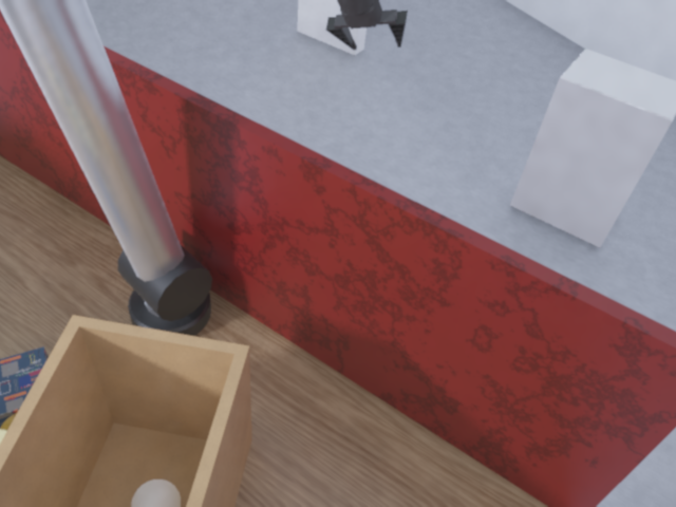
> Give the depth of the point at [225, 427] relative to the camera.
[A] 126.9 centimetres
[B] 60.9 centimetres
[B]
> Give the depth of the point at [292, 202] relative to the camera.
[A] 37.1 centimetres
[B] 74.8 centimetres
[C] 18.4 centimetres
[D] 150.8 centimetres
[B]
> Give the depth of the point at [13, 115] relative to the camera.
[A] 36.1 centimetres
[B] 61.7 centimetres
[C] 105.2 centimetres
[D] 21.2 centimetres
[C]
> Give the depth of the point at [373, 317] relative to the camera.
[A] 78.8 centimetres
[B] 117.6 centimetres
[A]
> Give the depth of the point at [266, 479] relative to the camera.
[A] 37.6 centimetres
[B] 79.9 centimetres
[B]
